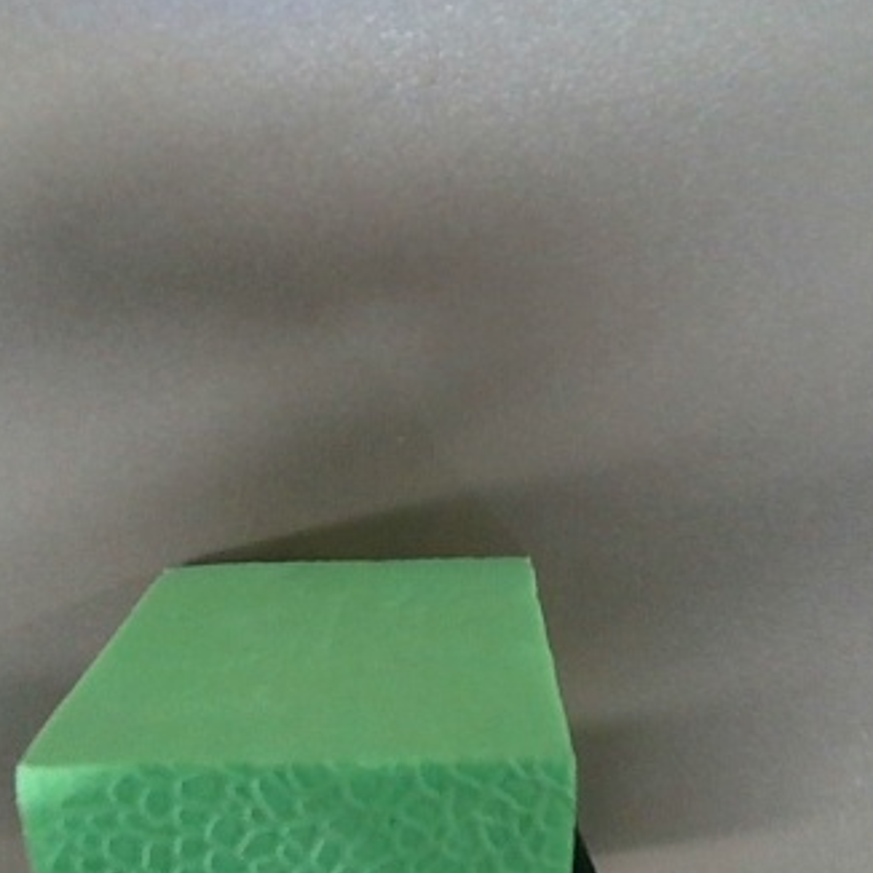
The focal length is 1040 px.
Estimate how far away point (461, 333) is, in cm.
15.6
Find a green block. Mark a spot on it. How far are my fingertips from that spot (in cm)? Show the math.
Where the fingertips would meet: pixel (334, 836), depth ≈ 16.4 cm
Green block: pixel (298, 796), depth ≈ 11.1 cm
Ahead = object depth - fingertip depth = 11.1 - 16.4 = -5.3 cm
Right of the fingertips ≈ 0.0 cm
Down from the fingertips ≈ -2.4 cm
Distance = √(ahead² + right² + down²) = √((-5.3)² + 0.0² + (-2.4)²) = 5.8 cm
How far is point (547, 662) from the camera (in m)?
0.131
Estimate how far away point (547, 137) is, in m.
0.147
